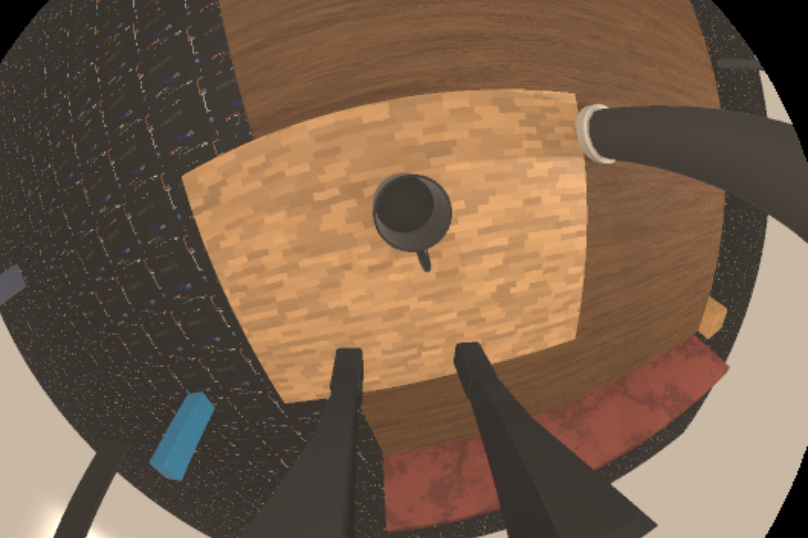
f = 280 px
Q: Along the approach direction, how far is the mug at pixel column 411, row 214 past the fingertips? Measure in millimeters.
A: ~249 mm
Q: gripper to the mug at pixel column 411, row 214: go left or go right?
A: right
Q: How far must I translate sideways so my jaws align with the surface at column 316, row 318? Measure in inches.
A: left by 3.8 in
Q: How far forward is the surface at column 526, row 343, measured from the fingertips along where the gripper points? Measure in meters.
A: ~0.261 m
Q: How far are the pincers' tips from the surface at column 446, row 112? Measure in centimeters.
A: ~30.3 cm
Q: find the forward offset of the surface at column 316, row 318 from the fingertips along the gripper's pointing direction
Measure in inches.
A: ~10.1 in
